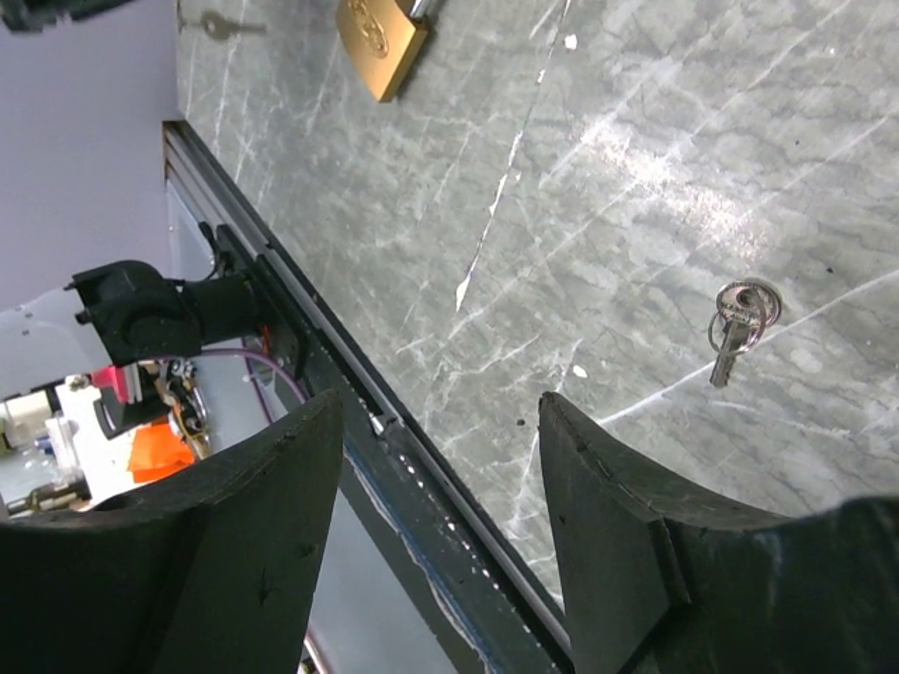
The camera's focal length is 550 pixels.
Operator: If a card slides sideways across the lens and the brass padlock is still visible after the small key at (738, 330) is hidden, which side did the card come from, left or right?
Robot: right
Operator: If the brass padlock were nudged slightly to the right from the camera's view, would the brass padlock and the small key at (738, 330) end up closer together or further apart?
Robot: closer together
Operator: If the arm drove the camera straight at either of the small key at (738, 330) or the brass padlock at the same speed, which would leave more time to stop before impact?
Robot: the brass padlock
